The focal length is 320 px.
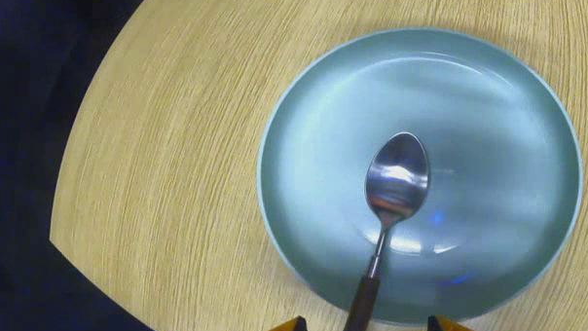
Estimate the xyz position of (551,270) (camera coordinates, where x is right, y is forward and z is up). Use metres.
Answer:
(0.171, 0.153, -0.080)

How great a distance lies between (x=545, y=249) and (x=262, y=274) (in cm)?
20.4

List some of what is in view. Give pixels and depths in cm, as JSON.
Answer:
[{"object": "plate", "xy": [513, 123], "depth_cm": 17.8}, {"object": "spoon", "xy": [379, 251], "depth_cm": 19.2}]

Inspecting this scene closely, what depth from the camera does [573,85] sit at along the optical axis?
0.171 metres

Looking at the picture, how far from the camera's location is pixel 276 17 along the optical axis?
0.970ft

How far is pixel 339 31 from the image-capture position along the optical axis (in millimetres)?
262

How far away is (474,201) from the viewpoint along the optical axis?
0.181 meters

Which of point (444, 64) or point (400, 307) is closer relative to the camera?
point (400, 307)

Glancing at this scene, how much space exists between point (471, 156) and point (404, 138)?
1.90 inches

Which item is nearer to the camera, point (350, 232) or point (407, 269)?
point (407, 269)

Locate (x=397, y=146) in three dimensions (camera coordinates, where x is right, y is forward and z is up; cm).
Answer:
(6.9, 20.8, 1.6)

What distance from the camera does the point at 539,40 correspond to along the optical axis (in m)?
0.189

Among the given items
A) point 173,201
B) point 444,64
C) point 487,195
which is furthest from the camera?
point 173,201

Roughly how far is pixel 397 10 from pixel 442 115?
0.430 ft

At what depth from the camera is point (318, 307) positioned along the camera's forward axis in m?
0.214

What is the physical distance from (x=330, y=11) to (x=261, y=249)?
252mm

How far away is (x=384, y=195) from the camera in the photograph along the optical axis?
199 millimetres

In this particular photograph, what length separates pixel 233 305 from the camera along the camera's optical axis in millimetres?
242
